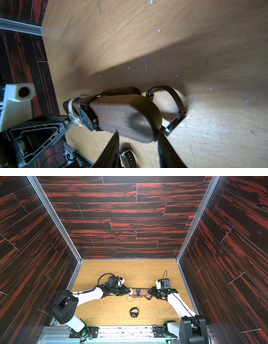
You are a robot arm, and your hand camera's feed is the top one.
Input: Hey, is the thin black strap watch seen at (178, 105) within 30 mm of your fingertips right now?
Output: no
